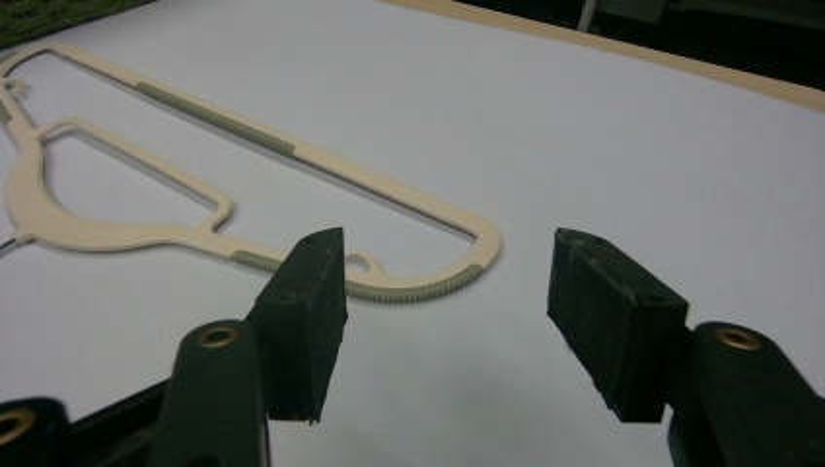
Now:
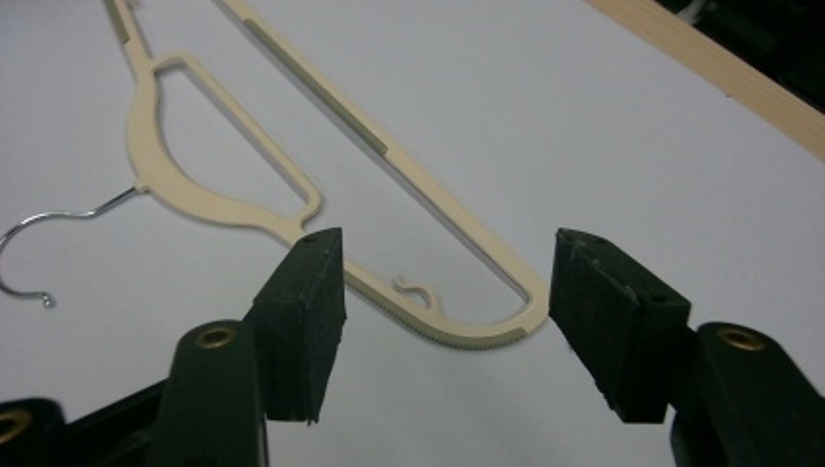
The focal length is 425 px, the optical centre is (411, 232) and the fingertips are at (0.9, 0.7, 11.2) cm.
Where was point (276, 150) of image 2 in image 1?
[177, 174]
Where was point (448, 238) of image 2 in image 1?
[375, 207]
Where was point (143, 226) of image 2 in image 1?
[29, 273]
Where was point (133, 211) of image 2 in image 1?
[15, 261]
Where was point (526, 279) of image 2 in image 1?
[467, 220]
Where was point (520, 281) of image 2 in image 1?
[462, 224]
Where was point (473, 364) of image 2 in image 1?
[427, 316]
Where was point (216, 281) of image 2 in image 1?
[120, 305]
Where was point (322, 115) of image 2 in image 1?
[223, 139]
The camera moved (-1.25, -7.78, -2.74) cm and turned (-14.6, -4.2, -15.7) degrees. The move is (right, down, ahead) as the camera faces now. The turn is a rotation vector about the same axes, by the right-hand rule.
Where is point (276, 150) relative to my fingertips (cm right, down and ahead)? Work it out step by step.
Same point in image 1: (177, 174)
Lens distortion: small
With the camera's turn undone = (177, 174) rotated by (14.6, 4.2, 15.7) degrees = (238, 0)
Parallax in y = 0 − 150 = -150 px
Pixels from centre = 0 − 232 = -232 px
Depth = (focal length × move down − pixels from centre × move ahead) / parallax = (425 × (-7.78) − (-232) × (-2.74)) / (-150) = (-3306.5 − 635.68) / (-150) = -3942.18 / (-150) = 26.3 cm
Right of the camera = (x − centre x) × depth / focal length = (276 − 411) × 26.3 / 425 = -8.4 cm
Down from the camera = (y − centre y) × depth / focal length = (150 − 232) × 26.3 / 425 = -5.1 cm
Offset = (right, down, depth) − fingertips = (-8.4, -5.1, 26.3) − (0.9, 0.7, 11.2) = (-9.3, -5.8, 15.1) cm
Between the fingers? no
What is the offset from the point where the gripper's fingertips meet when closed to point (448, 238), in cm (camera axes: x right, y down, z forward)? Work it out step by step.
Same point in image 1: (375, 207)
Lens distortion: small
With the camera's turn undone = (375, 207) rotated by (14.6, 4.2, 15.7) degrees = (429, 91)
Parallax in y = 91 − 238 = -147 px
Pixels from centre = 91 − 232 = -141 px
Depth = (focal length × move down − pixels from centre × move ahead) / parallax = (425 × (-7.78) − (-141) × (-2.74)) / (-147) = (-3306.5 − 386.34) / (-147) = -3692.84 / (-147) = 25.1 cm
Right of the camera = (x − centre x) × depth / focal length = (448 − 411) × 25.1 / 425 = 2.2 cm
Down from the camera = (y − centre y) × depth / focal length = (238 − 232) × 25.1 / 425 = 0.4 cm
Offset = (right, down, depth) − fingertips = (2.2, 0.4, 25.1) − (0.9, 0.7, 11.2) = (1.3, -0.3, 13.9) cm
Between the fingers? no
